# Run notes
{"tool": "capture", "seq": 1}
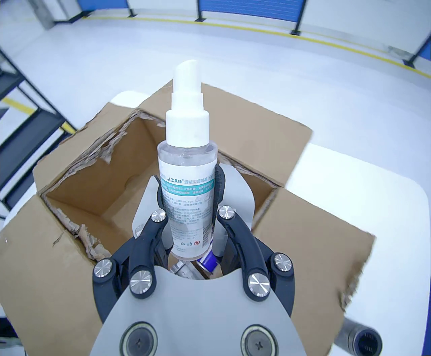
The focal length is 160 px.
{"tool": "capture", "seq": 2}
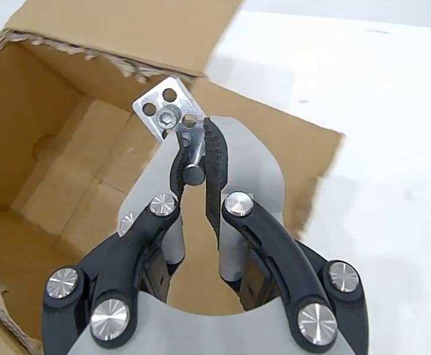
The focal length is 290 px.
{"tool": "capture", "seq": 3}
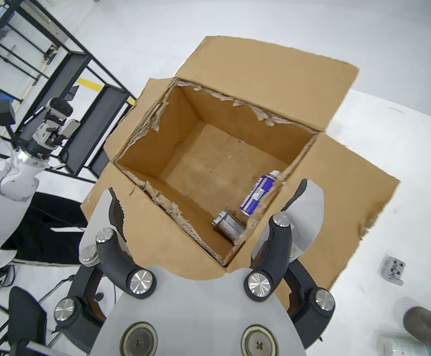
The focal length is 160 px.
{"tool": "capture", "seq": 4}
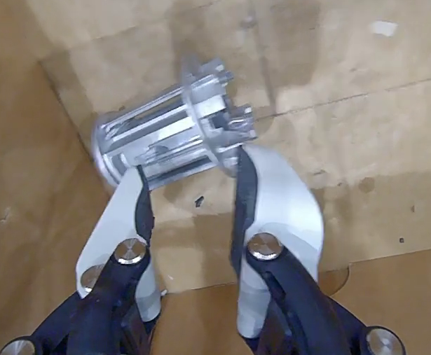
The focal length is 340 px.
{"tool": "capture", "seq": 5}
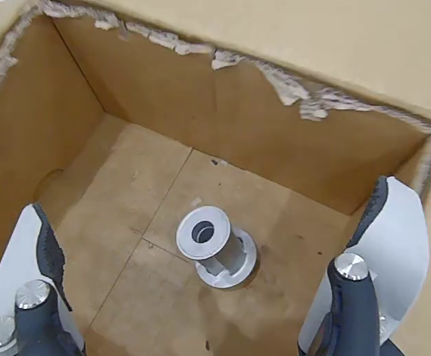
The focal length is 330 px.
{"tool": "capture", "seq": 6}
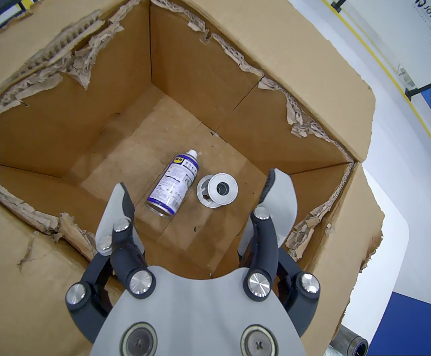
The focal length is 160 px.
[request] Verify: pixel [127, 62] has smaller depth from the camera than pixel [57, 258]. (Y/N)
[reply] N.
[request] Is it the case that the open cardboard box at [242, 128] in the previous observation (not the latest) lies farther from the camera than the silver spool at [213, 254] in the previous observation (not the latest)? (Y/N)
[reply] Y.
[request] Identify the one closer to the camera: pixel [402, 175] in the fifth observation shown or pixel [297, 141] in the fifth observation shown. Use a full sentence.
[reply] Looking at pixel [402, 175] in the fifth observation shown and pixel [297, 141] in the fifth observation shown, what sits nearer the lens is pixel [402, 175] in the fifth observation shown.
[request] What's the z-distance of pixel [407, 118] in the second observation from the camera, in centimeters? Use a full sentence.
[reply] Looking through the camera, pixel [407, 118] in the second observation is about 31.6 cm away.
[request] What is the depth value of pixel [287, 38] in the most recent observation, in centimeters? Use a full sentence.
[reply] Pixel [287, 38] in the most recent observation appears at a camera distance of 17.7 cm.
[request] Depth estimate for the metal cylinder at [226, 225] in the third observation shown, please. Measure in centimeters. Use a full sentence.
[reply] Relative to the camera, the metal cylinder at [226, 225] in the third observation shown sits at a depth of 34.0 cm.
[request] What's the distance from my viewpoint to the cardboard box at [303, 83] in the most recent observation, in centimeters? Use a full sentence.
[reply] Relative to the camera, the cardboard box at [303, 83] in the most recent observation sits at a depth of 17.4 cm.
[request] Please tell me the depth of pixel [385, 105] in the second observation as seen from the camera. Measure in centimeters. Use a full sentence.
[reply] Pixel [385, 105] in the second observation has a depth from the camera of 32.7 cm.
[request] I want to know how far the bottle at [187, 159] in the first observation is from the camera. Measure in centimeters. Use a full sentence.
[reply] The z-distance from the camera to the bottle at [187, 159] in the first observation is 9.4 cm.
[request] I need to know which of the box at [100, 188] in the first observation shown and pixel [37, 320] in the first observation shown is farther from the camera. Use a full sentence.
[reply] Measured from the camera, the farther of the box at [100, 188] in the first observation shown and pixel [37, 320] in the first observation shown is the box at [100, 188] in the first observation shown.
